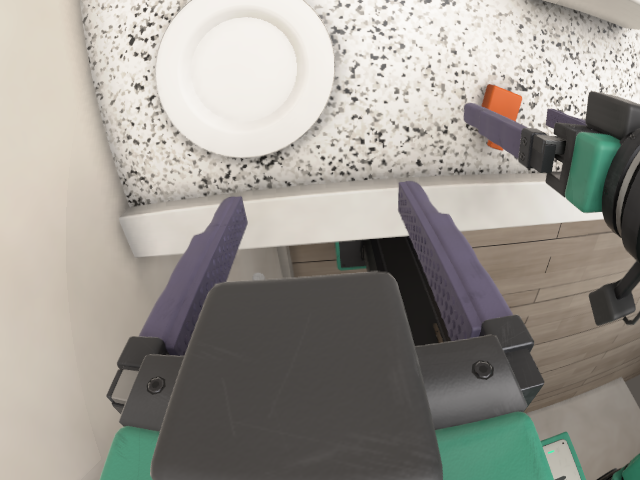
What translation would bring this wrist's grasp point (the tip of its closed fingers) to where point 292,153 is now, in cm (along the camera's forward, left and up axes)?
(16.5, 2.9, 7.2)

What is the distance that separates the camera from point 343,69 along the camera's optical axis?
0.28 meters

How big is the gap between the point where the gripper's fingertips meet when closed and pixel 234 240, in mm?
49

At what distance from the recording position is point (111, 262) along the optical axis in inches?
12.56

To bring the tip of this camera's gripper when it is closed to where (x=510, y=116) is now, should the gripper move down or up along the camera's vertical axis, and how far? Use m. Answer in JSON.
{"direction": "up", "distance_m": 0.112}

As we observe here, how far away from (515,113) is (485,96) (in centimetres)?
3.8

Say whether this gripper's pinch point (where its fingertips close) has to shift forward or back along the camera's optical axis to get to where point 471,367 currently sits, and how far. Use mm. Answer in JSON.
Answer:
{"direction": "back", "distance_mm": 112}

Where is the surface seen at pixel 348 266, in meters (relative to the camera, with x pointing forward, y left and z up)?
(1.229, -0.109, -0.101)

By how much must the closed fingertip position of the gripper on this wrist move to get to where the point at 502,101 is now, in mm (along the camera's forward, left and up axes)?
(110, -189, 124)

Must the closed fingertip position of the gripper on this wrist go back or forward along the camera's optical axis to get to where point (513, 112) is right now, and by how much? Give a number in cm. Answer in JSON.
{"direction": "forward", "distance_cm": 11.6}

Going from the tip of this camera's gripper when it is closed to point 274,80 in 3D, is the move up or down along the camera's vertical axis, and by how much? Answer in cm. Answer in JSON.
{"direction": "up", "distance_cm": 13.5}

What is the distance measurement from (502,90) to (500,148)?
0.204 ft

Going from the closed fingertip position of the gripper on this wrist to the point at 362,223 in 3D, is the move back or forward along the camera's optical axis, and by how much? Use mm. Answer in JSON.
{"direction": "forward", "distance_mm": 176}

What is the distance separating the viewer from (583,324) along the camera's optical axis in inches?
73.84

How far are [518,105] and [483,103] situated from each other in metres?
0.04

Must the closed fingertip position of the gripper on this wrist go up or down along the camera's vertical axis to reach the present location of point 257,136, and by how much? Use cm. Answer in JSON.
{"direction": "up", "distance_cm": 8.4}

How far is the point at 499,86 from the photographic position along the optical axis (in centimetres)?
28.5

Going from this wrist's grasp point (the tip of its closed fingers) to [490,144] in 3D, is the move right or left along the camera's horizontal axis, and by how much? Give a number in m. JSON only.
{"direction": "right", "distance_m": 0.178}

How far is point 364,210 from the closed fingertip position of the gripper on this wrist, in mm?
175

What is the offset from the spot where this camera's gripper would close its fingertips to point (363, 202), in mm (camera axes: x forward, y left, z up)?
(163, -44, 19)
